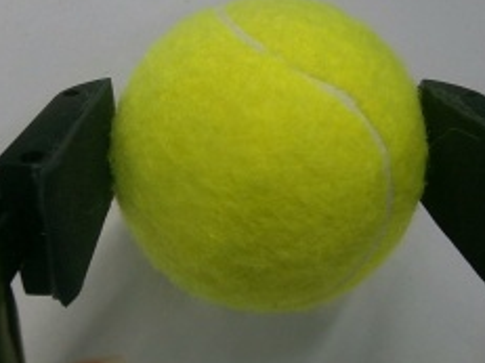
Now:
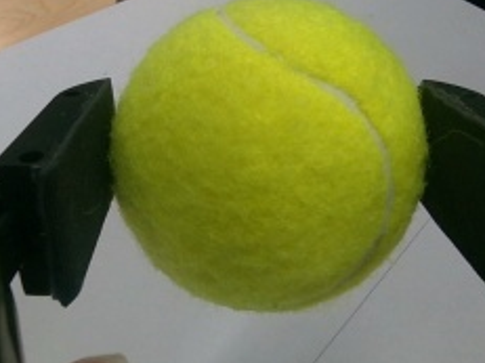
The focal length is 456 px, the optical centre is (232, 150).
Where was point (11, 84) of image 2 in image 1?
out of view
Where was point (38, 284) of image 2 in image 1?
on the gripper
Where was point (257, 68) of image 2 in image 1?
moved
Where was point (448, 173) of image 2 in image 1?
on the gripper
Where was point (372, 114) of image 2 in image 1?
moved
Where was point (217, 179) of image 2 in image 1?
moved
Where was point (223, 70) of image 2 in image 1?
moved
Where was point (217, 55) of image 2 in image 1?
moved
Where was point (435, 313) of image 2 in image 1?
out of view
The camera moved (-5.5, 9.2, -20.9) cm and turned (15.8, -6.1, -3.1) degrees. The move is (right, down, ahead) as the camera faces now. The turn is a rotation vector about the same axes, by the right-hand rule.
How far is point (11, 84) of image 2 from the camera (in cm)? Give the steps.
Match in image 1: out of view, so can't triangulate
Depth by eye ≈ 31.5 cm
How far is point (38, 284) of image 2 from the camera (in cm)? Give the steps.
Match in image 1: it moves with the camera, so can't triangulate
Depth by eye ≈ 8.1 cm
